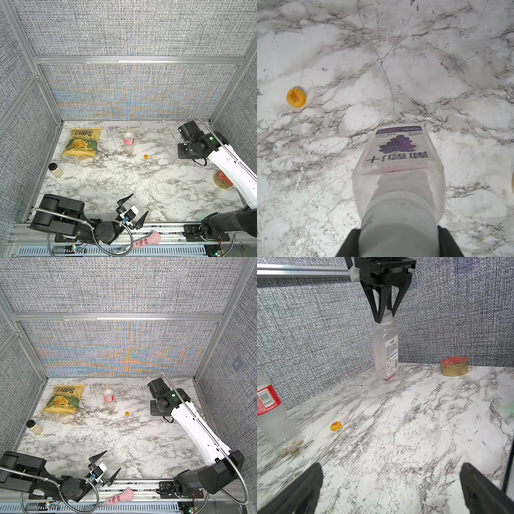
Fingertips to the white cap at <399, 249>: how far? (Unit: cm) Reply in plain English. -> 2.1 centimeters away.
